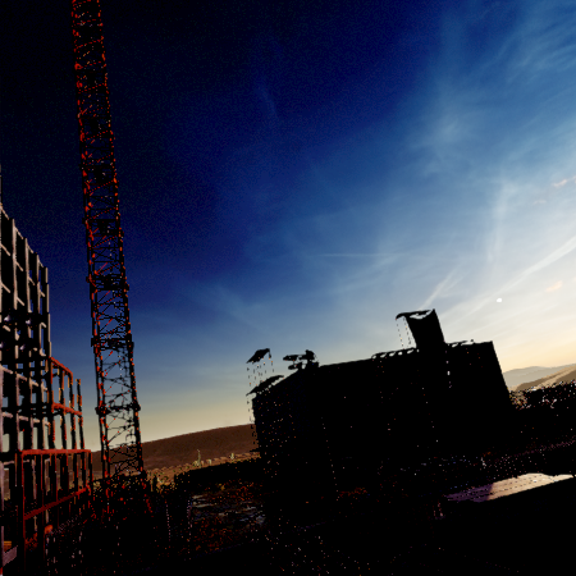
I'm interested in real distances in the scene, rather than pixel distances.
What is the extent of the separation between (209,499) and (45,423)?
67.5 feet

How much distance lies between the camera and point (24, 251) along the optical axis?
45.1 m

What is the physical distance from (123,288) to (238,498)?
2509 cm

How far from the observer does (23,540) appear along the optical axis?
76.2ft

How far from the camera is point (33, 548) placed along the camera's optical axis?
3239cm

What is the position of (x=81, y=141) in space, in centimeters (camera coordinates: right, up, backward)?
(-1744, 1210, -3526)

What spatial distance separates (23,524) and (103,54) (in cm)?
3999

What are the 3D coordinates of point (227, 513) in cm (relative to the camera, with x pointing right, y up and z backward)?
(-534, -1985, -3393)

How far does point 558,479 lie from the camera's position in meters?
13.4

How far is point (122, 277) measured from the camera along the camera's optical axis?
104ft

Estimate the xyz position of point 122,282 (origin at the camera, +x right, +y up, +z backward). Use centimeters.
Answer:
(-1295, 29, -3171)

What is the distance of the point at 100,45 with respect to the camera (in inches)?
1549

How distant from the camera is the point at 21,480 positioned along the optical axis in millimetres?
24478

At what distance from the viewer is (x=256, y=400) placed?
62.5 meters

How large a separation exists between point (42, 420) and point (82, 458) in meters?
6.02

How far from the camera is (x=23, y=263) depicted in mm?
44641
